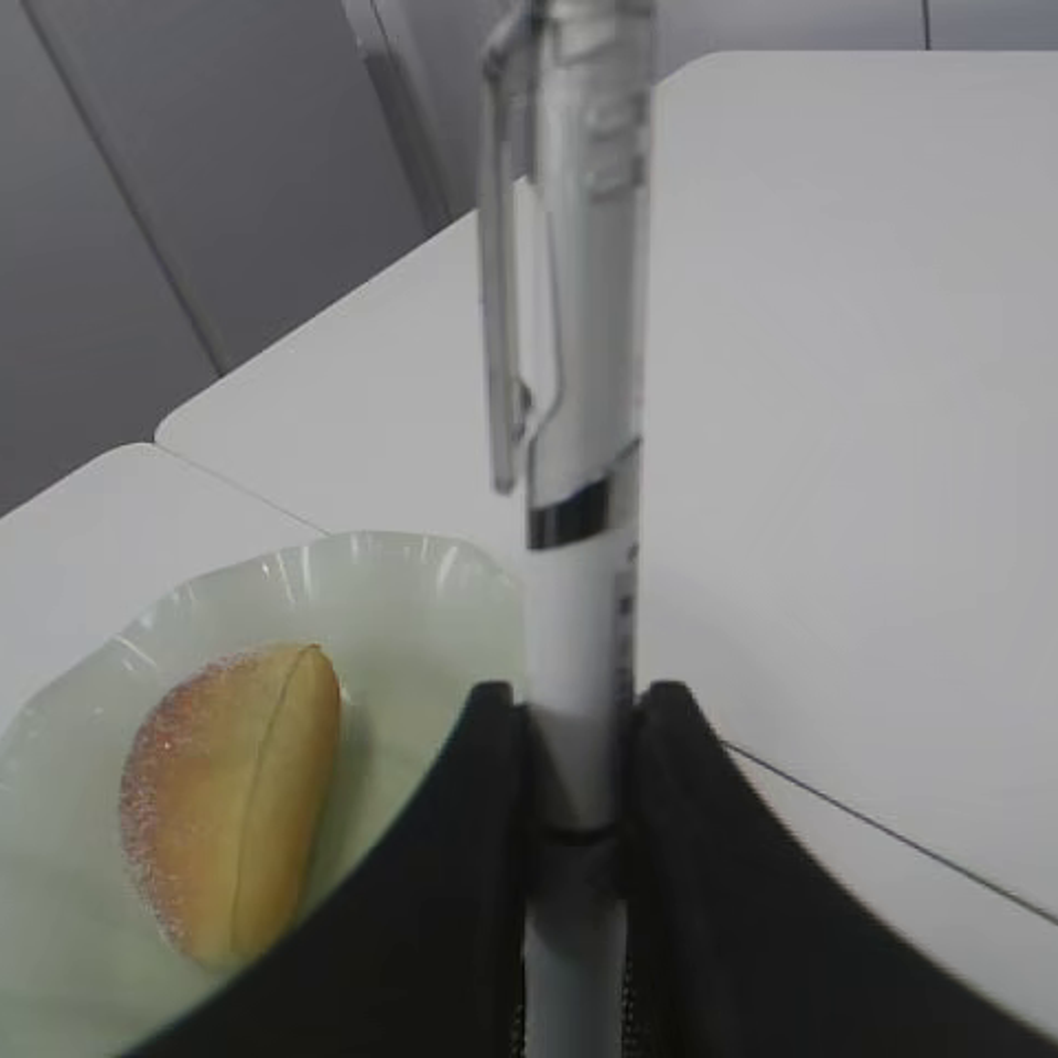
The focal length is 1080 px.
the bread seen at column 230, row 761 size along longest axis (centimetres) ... 10
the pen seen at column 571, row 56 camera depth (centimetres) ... 9
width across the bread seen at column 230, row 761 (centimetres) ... 6
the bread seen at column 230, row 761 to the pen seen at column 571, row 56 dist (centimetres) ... 32
